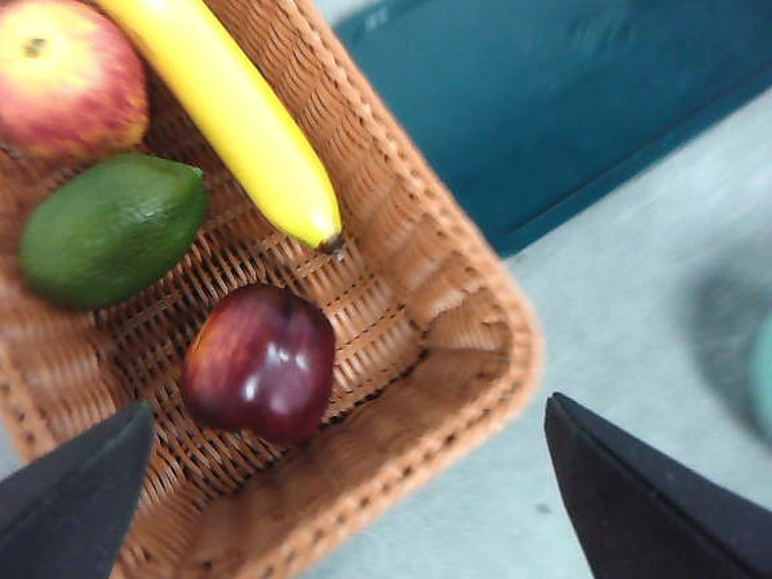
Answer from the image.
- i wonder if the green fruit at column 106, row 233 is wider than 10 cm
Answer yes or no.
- No.
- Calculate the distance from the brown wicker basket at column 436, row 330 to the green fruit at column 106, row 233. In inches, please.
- About 6.0 in.
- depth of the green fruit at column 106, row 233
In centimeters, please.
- The green fruit at column 106, row 233 sits about 25.4 cm away.
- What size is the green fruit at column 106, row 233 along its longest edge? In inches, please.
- Roughly 3.4 in at its longest.
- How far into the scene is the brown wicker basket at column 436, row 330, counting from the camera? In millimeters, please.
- 288 mm, roughly.
